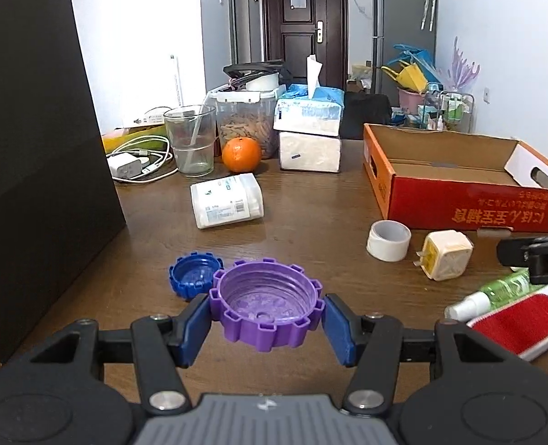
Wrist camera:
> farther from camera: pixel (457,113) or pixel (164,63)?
pixel (164,63)
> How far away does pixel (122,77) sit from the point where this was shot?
2.7 meters
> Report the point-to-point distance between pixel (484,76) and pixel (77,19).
3.4 meters
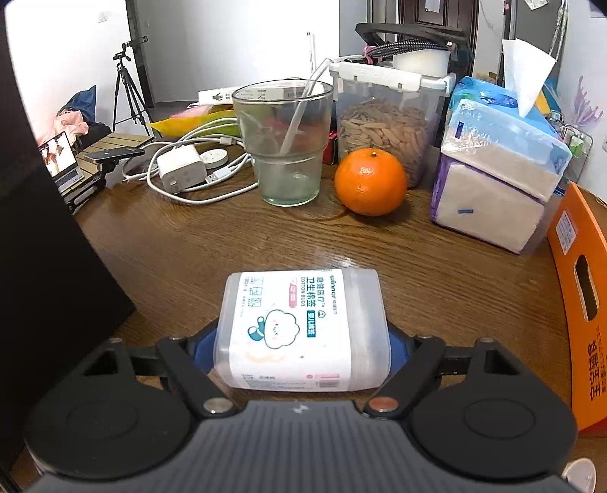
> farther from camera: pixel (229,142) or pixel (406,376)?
pixel (229,142)
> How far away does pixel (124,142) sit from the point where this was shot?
1.2 meters
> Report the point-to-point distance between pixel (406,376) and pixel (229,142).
0.4 meters
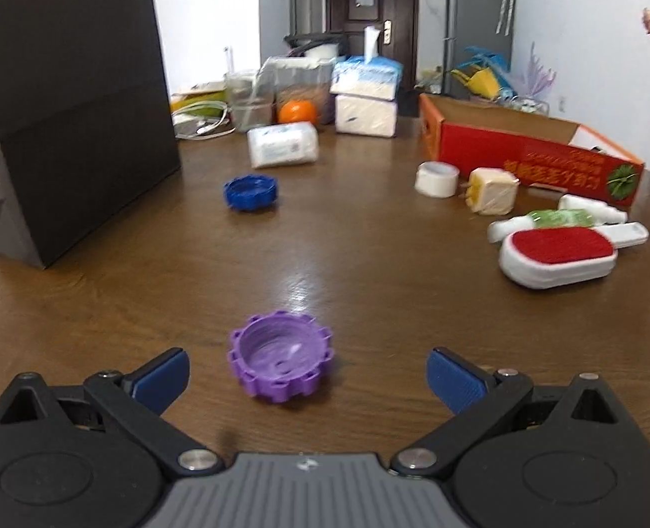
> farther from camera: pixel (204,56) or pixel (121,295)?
pixel (204,56)
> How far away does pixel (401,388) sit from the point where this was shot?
0.2 meters
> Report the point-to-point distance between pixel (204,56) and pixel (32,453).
3.2 meters
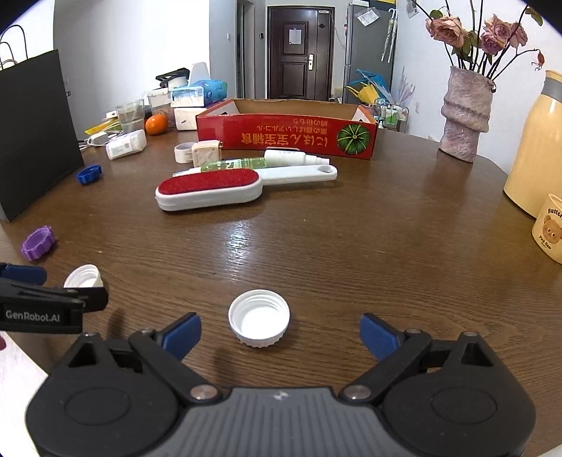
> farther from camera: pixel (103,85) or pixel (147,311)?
pixel (103,85)
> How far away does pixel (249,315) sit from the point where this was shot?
0.2 meters
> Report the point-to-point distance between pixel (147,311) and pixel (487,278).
0.3 meters
